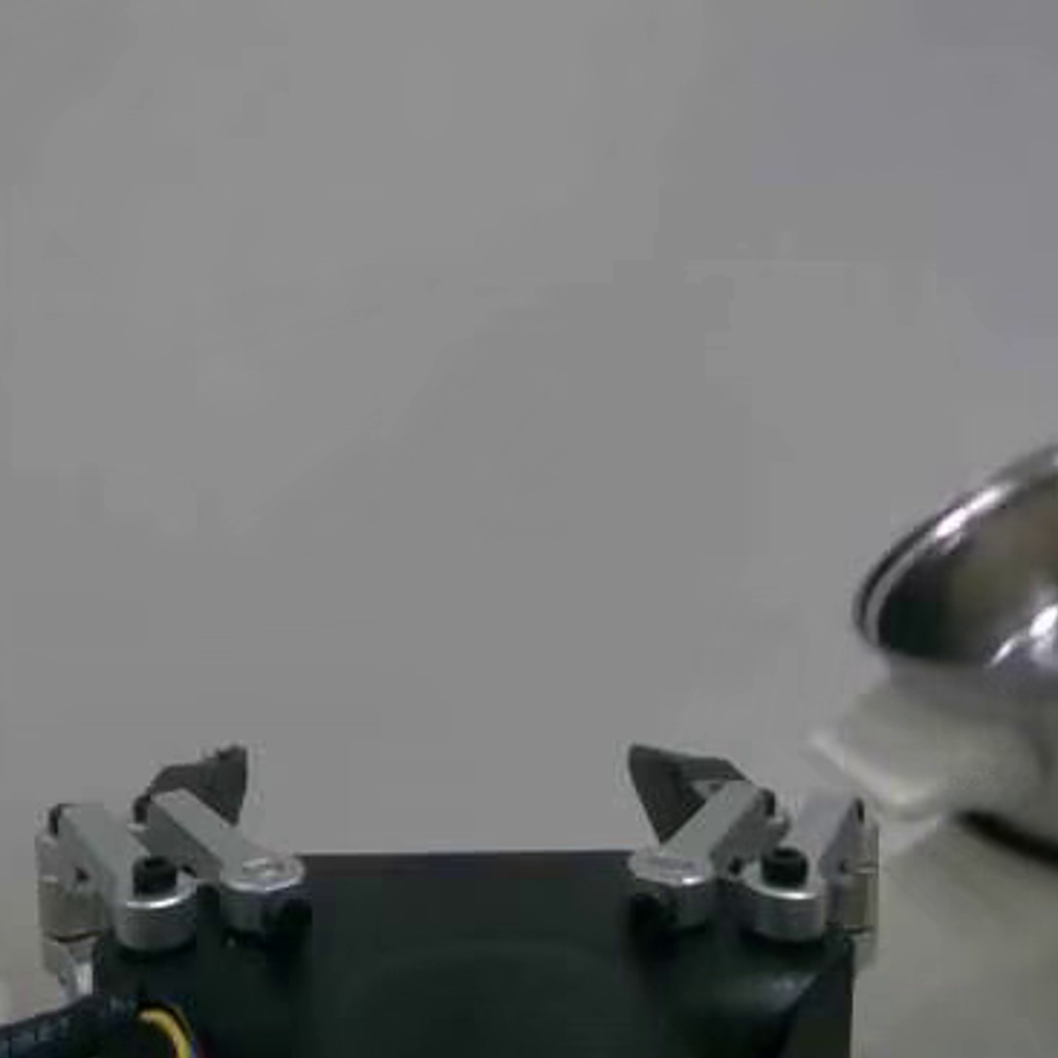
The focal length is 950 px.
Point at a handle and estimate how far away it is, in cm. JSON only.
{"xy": [938, 761], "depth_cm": 31.1}
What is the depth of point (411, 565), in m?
0.670
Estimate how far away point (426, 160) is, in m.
0.646
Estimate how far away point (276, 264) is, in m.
0.658
